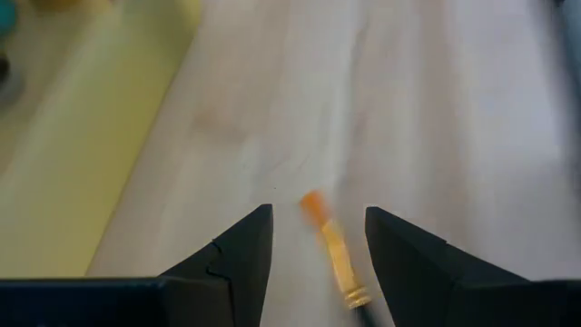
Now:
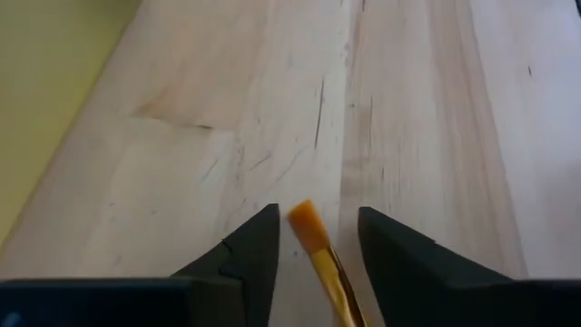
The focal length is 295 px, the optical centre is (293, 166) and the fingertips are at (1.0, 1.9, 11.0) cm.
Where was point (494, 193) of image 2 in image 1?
[465, 187]
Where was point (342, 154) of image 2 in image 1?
[341, 155]
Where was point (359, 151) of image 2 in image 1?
[354, 152]
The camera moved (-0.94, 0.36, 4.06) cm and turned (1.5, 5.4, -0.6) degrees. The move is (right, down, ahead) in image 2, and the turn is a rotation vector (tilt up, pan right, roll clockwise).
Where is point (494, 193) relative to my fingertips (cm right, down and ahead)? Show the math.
Match in image 1: (465, 187)
Lens distortion: small
With the camera's turn undone = (465, 187) rotated by (-1.5, -5.4, 0.6) degrees = (430, 195)
Parallax in x = 430 − 494 = -64 px
Pixels from centre = 430 − 293 = 137 px
Depth = (focal length × move right − pixels from centre × move ahead) ÷ parallax = (295 × (-0.94) − 137 × 4.06) ÷ (-64) = (-277.3 − 556.22) ÷ (-64) = -833.52 ÷ (-64) = 13.0 cm
Right of the camera = (x − centre x) × depth ÷ focal length = (494 − 293) × 13.0 ÷ 295 = 8.9 cm
Down from the camera = (y − centre y) × depth ÷ focal length = (193 − 166) × 13.0 ÷ 295 = 1.2 cm
Offset = (right, down, depth) − fingertips = (8.9, 1.2, 13.0) − (1.0, 1.9, 11.0) = (7.9, -0.7, 2.0) cm
Between the fingers? no
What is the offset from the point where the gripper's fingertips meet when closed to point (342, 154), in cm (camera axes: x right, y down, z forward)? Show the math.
Match in image 1: (341, 155)
Lens distortion: small
With the camera's turn undone = (341, 155) rotated by (-1.5, -5.4, 0.6) degrees = (313, 163)
Parallax in x = 313 − 342 = -29 px
Pixels from centre = 313 − 293 = 20 px
Depth = (focal length × move right − pixels from centre × move ahead) ÷ parallax = (295 × (-0.94) − 20 × 4.06) ÷ (-29) = (-277.3 − 81.2) ÷ (-29) = -358.5 ÷ (-29) = 12.4 cm
Right of the camera = (x − centre x) × depth ÷ focal length = (342 − 293) × 12.4 ÷ 295 = 2.1 cm
Down from the camera = (y − centre y) × depth ÷ focal length = (154 − 166) × 12.4 ÷ 295 = -0.5 cm
Offset = (right, down, depth) − fingertips = (2.1, -0.5, 12.4) − (1.0, 1.9, 11.0) = (1.1, -2.4, 1.4) cm
Between the fingers? no
